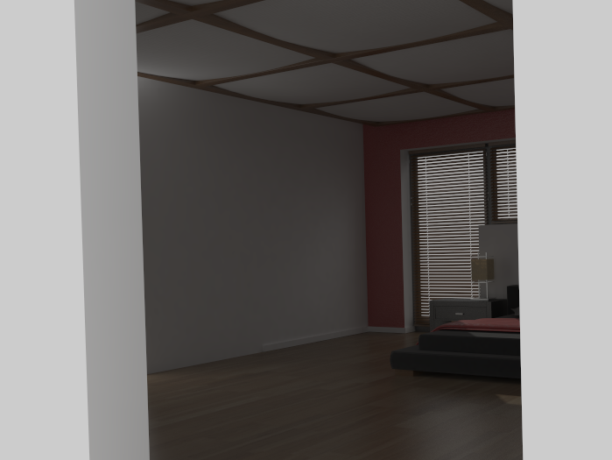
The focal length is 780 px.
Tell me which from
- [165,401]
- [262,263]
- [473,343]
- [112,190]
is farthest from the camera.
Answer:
[262,263]

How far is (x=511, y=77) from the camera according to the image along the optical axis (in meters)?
6.34

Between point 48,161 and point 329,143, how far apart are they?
6599mm

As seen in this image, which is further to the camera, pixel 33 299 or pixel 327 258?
pixel 327 258

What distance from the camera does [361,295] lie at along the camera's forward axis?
9030 mm

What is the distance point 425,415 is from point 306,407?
0.78 meters

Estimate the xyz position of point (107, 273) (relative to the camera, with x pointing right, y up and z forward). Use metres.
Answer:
(-0.53, -0.12, 2.13)

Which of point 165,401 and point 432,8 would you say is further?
point 165,401

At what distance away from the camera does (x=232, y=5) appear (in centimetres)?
441

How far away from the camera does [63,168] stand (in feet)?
6.94

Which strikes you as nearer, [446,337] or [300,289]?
[446,337]

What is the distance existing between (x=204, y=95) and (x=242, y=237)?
1354 mm

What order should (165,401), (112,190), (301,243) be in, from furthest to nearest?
(301,243) → (165,401) → (112,190)

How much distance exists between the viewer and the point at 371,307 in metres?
9.10

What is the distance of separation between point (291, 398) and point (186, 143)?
2728mm

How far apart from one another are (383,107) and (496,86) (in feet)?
4.03

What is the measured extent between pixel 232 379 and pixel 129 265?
3996 millimetres

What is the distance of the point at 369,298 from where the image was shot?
359 inches

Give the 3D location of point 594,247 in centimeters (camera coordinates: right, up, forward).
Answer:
(48, -3, 125)

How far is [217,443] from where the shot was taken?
13.2 ft

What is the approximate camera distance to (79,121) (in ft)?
6.82

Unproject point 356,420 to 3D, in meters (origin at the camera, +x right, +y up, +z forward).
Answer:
(0.29, -1.10, 4.45)

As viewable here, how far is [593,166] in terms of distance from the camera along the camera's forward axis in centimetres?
126
